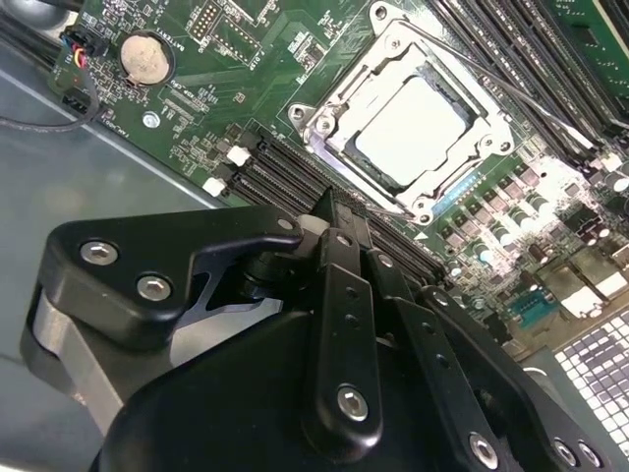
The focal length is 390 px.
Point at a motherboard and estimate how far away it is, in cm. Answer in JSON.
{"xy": [245, 60], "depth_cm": 17.5}
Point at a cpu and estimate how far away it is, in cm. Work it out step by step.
Pixel: (418, 129)
Edge pixels: (380, 169), (445, 99)
Size in the image = √((445 - 380)² + (169 - 99)²) = 96 px
Real size ≈ 4.4 cm
Distance from the camera = focal length × real size / size in the image = 390 × 4.4 / 96 = 17.9 cm
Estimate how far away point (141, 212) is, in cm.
20.4
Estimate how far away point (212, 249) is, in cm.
9.2
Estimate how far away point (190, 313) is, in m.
0.096
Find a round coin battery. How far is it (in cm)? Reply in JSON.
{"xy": [147, 55], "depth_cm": 16.6}
